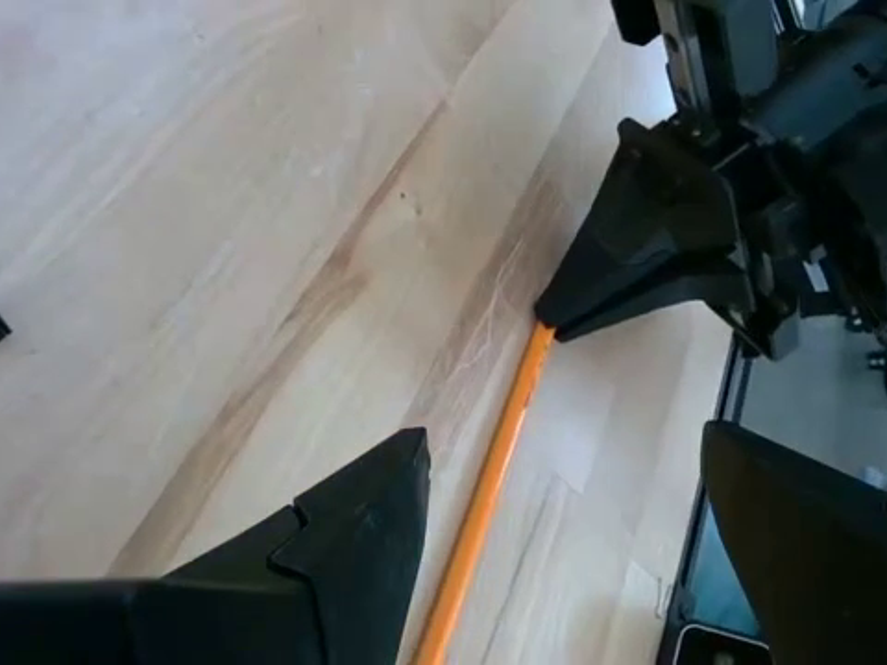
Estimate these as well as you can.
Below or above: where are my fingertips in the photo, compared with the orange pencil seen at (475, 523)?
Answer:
above
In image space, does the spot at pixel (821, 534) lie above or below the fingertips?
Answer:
below
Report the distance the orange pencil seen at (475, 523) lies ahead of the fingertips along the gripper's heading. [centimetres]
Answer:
6.9
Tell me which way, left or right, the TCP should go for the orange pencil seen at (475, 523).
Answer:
left
